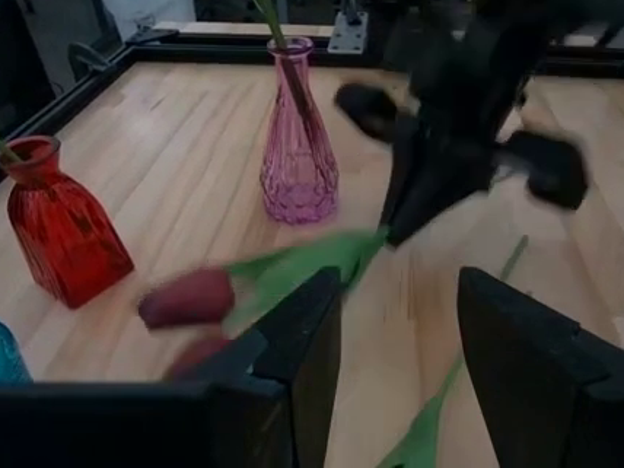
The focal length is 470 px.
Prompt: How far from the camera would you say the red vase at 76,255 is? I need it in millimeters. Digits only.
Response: 326

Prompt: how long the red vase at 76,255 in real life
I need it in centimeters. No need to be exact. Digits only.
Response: 12

